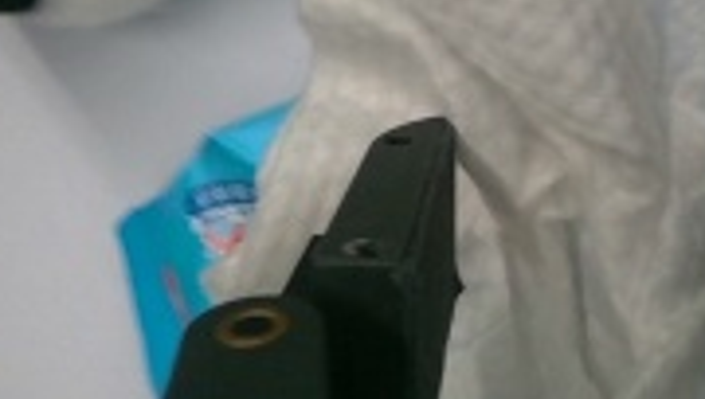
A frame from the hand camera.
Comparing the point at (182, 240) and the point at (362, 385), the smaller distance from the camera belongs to the point at (362, 385).
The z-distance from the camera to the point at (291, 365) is 6.6 centimetres.
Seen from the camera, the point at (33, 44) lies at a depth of 28.2 centimetres.
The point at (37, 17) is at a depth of 24.7 centimetres.
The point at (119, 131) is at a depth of 27.0 centimetres.
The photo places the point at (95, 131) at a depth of 27.2 centimetres.
